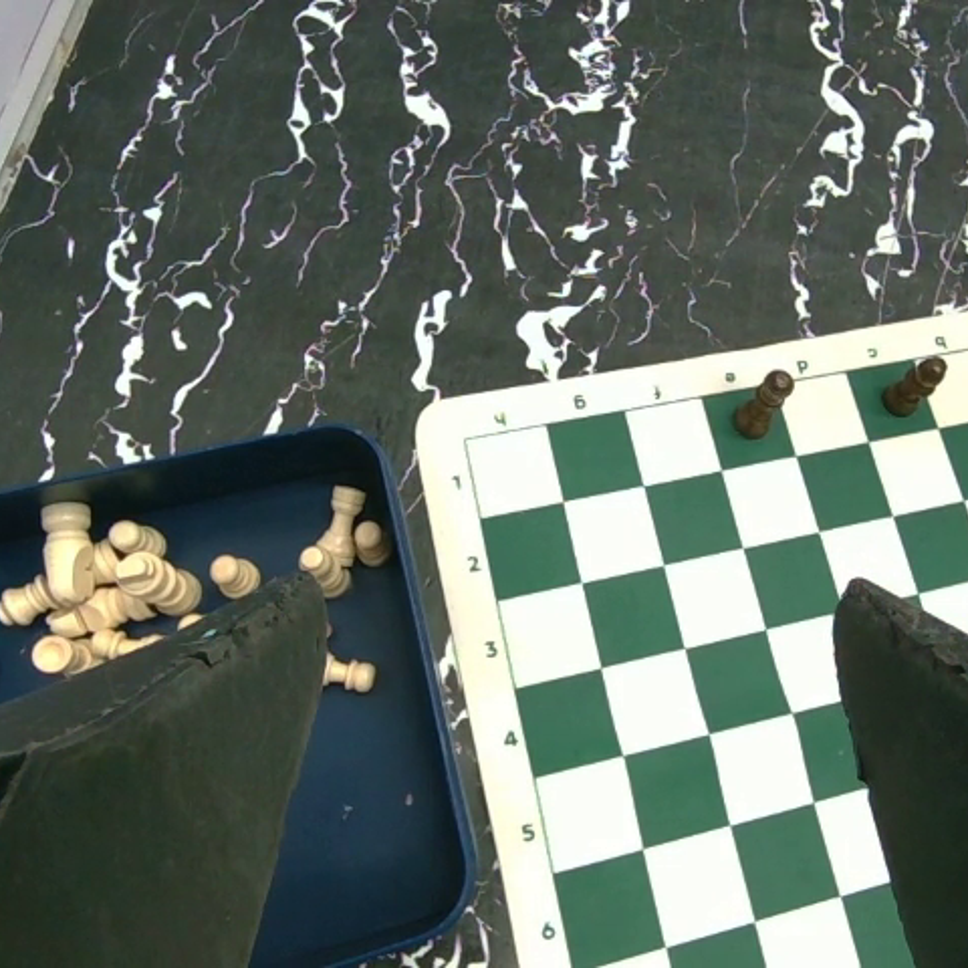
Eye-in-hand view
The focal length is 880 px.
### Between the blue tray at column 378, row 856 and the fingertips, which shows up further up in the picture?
the fingertips

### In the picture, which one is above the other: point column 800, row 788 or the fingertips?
the fingertips

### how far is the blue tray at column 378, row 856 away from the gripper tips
23.8 centimeters

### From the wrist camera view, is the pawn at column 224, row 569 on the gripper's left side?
yes

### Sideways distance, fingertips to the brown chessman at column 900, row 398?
14.6 centimeters to the right

